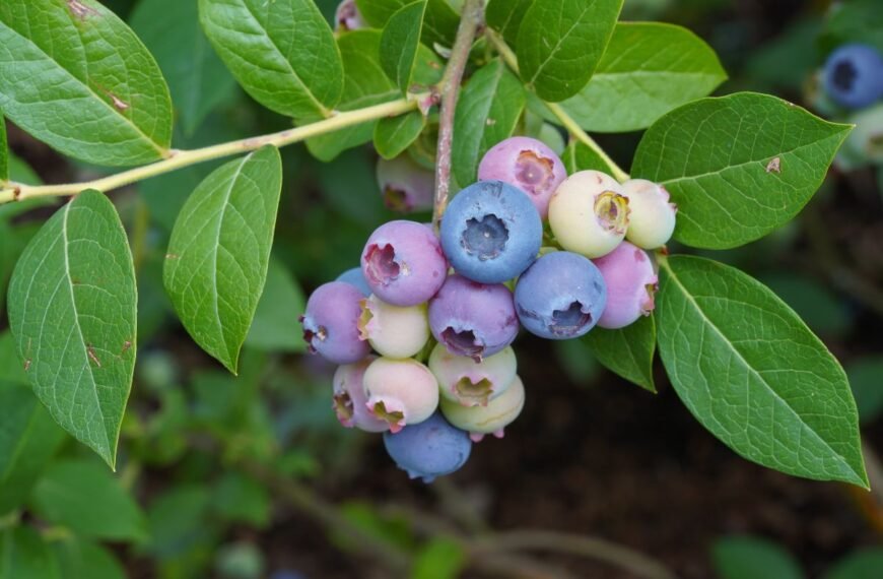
Give me the depth of the blueberry stem at pixel 558,110. Answer: approximately 0.237m
Report the point-to-point distance between the blueberry stem at pixel 558,110 and the blueberry cluster at pixel 469,299. Answer: approximately 0.047m
What's the distance to pixel 211,204 from the camera position? Answer: approximately 0.222m
How far away does the blueberry at pixel 491,232 sit from the point where this was shot? Answer: approximately 0.199m
Could you work out the distance between the pale green berry at pixel 589,213 and the leaf midrib at pixel 749,367? Answer: approximately 0.037m
The oval leaf at pixel 78,319 from the blueberry at pixel 491,232, distance? Answer: approximately 0.063m
